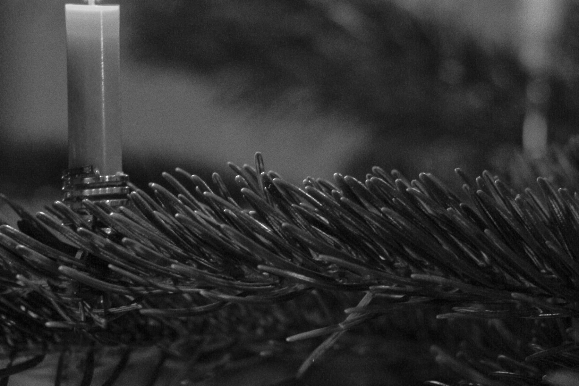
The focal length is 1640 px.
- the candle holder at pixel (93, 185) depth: 14 in
